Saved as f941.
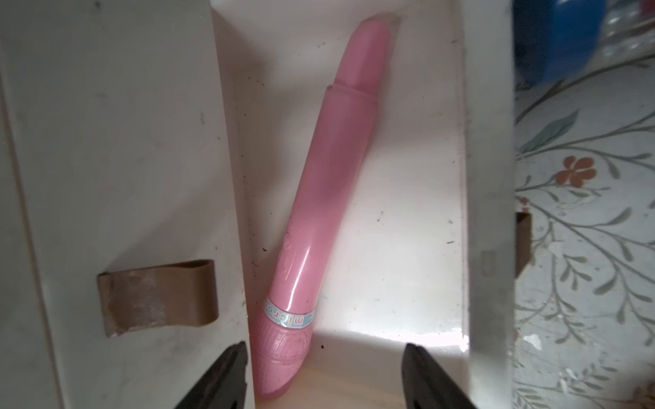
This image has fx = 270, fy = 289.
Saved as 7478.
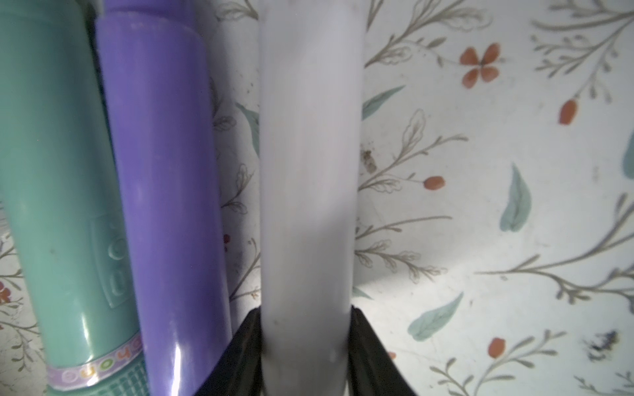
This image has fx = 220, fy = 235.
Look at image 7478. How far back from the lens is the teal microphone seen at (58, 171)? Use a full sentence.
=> The camera depth at the teal microphone seen at (58, 171) is 81 millimeters.
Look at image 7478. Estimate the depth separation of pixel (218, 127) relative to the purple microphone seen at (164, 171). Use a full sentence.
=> The range offset of pixel (218, 127) beyond the purple microphone seen at (164, 171) is 22 millimeters.
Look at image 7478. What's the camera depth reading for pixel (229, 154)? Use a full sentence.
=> The distance from the camera to pixel (229, 154) is 100 millimeters.
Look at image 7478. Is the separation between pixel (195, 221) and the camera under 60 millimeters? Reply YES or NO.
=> NO
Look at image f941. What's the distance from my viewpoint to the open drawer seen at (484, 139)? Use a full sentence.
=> By my estimate, the open drawer seen at (484, 139) is 90 millimeters from the camera.
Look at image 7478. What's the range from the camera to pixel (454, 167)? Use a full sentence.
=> The camera is separated from pixel (454, 167) by 90 millimeters.
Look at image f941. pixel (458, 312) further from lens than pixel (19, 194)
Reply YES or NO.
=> YES
